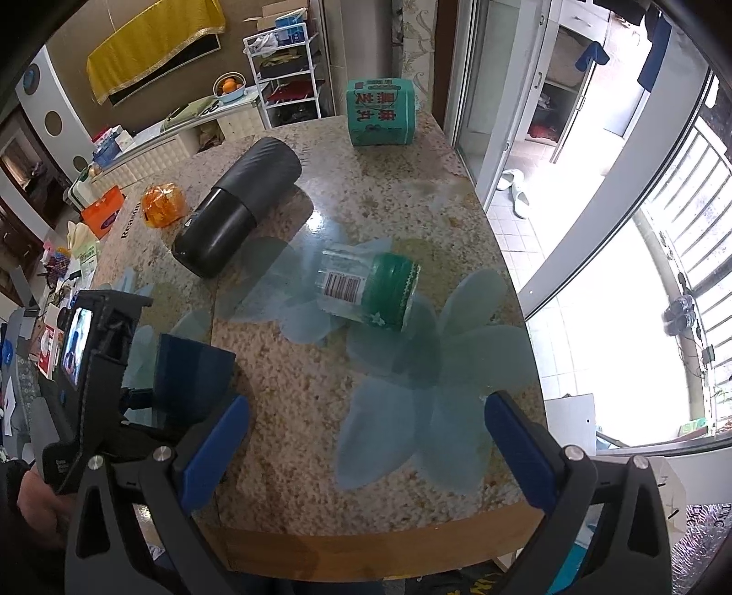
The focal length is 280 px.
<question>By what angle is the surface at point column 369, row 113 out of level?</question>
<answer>63 degrees</answer>
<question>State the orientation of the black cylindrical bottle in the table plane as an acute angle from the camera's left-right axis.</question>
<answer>60 degrees</answer>
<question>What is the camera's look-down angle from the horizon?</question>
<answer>64 degrees</answer>
